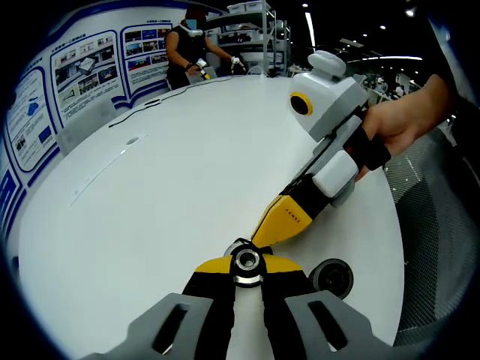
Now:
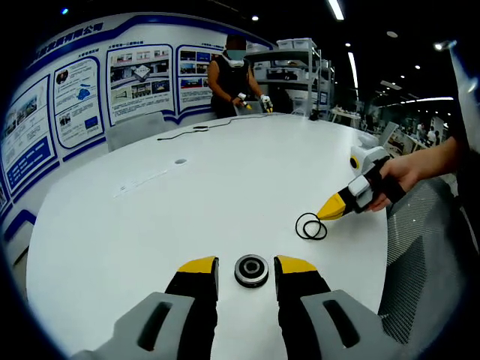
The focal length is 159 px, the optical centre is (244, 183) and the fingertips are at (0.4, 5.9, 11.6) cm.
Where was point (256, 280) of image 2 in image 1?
[253, 279]
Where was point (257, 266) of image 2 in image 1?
[253, 261]
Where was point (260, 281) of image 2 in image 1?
[257, 280]
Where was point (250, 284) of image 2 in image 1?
[246, 284]
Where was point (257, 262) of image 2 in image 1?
[252, 257]
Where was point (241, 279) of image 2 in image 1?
[237, 279]
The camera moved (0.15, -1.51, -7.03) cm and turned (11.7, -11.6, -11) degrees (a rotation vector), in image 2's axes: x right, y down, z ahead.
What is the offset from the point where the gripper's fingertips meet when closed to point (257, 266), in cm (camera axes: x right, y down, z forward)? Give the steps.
Match in image 1: (253, 261)
Lens distortion: too large to triangulate
Depth: about 17.6 cm
Right of the camera: about 1.7 cm
Down from the camera: about 10.1 cm
From the fingertips = (right, down, depth) - fingertips = (1.7, 10.1, 17.6) - (0.4, 5.9, 11.6) = (1.3, 4.2, 6.0) cm
If I closed now, would that point be between the fingertips? no
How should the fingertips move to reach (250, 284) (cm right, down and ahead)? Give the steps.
Match in image 1: (246, 284)
Lens distortion: large, but it mostly cancels out here
With the camera's turn undone = (246, 284) rotated by (-11.7, 11.6, 11) degrees = (255, 340)
Disparity in y = 340 - 284 = 56 px
Pixels from centre = 340 - 183 = 157 px
Depth = (focal length * move down - pixels from centre * move ahead) / disparity = (159 * (-1.51) - 157 * (-7.03)) / 56 = (-240.09 - (-1103.71)) / 56 = 863.62 / 56 = 15.4 cm
Right of the camera: about 0.6 cm
Down from the camera: about 11.4 cm
From the fingertips = (right, down, depth) - fingertips = (0.6, 11.4, 15.4) - (0.4, 5.9, 11.6) = (0.2, 5.5, 3.8) cm
If I closed now, would that point be between the fingertips? no
